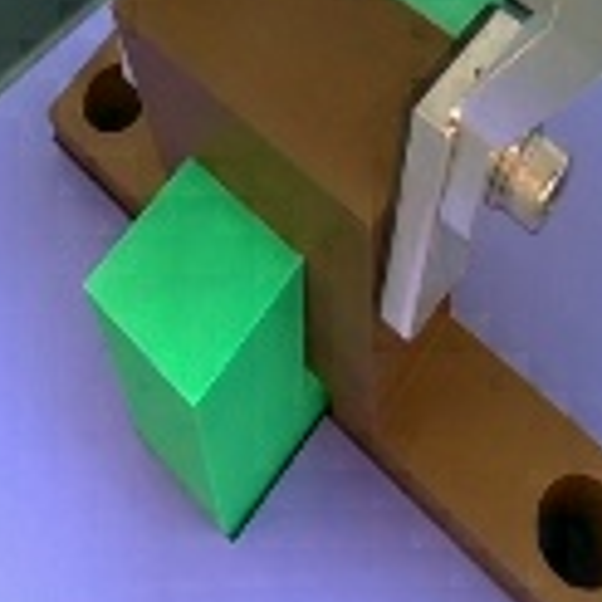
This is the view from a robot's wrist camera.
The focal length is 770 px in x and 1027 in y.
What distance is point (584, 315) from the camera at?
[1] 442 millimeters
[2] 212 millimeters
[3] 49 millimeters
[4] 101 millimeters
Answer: 2
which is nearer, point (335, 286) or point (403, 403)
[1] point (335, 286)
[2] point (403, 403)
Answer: 1
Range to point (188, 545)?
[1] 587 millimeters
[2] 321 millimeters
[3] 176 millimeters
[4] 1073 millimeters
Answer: 3
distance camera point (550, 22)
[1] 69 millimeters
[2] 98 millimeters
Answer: 2
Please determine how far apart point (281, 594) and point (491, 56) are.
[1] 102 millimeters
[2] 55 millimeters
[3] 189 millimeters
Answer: 1
